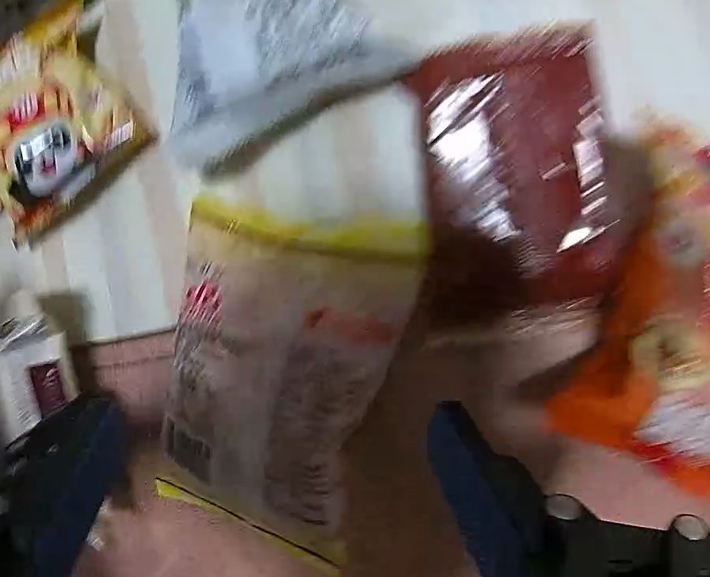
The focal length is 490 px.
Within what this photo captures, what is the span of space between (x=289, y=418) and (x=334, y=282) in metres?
0.045

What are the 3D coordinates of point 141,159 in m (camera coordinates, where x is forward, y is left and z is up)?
(0.154, 0.072, 0.045)

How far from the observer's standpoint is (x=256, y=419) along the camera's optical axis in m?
0.153

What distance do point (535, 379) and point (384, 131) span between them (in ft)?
0.275

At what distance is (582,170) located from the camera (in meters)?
0.127

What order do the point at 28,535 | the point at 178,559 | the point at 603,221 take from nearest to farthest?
the point at 28,535 → the point at 603,221 → the point at 178,559

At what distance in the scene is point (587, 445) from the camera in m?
0.136

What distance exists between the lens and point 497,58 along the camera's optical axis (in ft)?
0.416

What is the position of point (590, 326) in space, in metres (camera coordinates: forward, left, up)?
(0.134, -0.070, -0.011)

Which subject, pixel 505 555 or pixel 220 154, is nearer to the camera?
pixel 505 555

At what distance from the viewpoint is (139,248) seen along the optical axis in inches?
6.19

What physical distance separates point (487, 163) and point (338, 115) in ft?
0.148

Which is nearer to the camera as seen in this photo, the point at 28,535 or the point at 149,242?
the point at 28,535

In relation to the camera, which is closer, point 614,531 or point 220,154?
point 614,531

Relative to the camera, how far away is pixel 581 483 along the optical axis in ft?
0.444

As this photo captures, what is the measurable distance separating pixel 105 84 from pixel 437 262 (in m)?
0.129

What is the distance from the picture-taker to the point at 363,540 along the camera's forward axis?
0.162 meters

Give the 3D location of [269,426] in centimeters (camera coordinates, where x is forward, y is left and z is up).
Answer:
(15.3, 2.7, -4.4)

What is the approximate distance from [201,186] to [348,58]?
0.202 ft

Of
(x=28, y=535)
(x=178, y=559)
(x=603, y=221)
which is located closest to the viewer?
(x=28, y=535)

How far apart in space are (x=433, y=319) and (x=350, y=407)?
3.7 centimetres

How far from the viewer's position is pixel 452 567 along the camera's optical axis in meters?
0.158

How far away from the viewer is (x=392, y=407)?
0.487 ft
